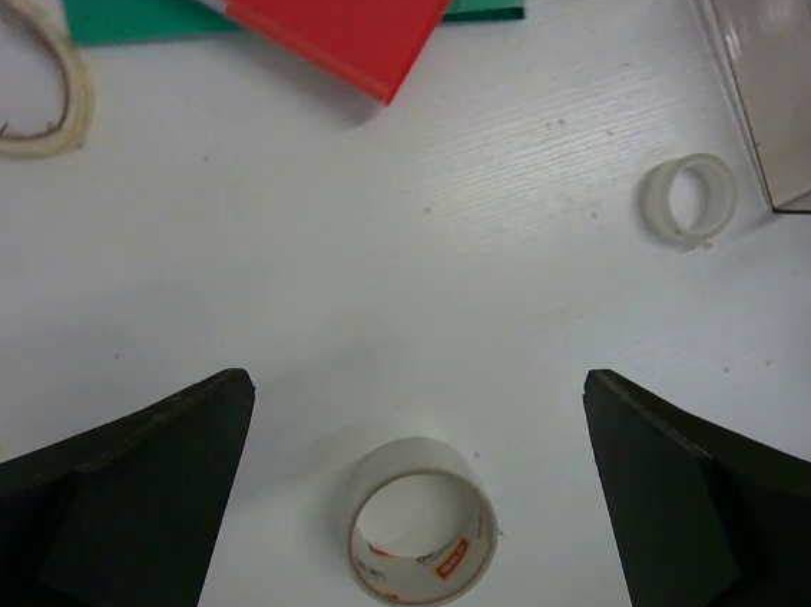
Sweeping your gaze down the frame from its upper edge, which would you notice first, the red notebook or the tape roll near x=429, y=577?
the red notebook
If the items were numbered upward starting from the bottom of the picture, which of the red notebook or the tape roll gets the larger number?
the red notebook
